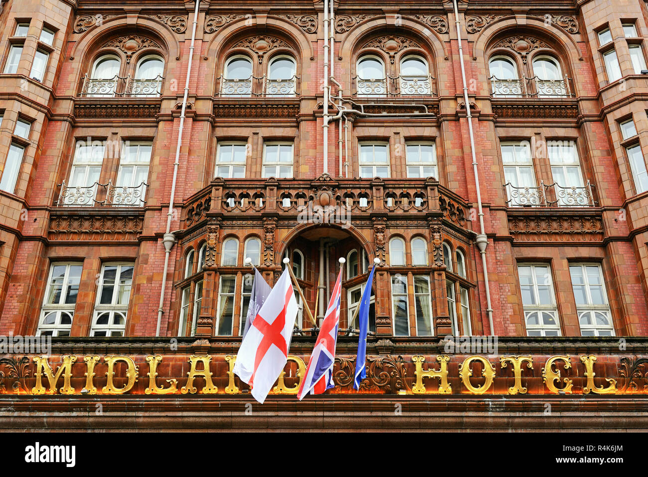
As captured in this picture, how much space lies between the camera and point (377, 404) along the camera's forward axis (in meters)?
16.1

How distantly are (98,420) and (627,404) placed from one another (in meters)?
12.8

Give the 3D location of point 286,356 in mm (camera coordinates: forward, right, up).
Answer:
(15477, -865, -2735)

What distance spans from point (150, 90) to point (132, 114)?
4.19 feet

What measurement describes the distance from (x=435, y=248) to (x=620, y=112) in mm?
9447

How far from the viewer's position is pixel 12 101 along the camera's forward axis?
918 inches

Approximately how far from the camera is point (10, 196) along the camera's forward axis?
21.8 metres

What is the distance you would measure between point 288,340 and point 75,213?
1065 cm

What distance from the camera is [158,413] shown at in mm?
16172

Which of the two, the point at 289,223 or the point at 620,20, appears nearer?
the point at 289,223

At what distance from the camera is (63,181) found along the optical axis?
2331 cm

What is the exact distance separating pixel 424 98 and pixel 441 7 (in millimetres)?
4590

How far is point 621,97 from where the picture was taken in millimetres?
23516

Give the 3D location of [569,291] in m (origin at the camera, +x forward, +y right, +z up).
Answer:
(21.23, 7.86, -1.70)

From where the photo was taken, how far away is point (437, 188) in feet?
66.9

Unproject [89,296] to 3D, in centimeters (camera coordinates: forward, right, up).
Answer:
(2119, -748, -185)

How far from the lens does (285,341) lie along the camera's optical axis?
15477 mm

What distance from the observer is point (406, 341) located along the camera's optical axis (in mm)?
18094

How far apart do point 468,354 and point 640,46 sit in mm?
14816

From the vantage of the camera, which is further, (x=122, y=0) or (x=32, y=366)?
(x=122, y=0)
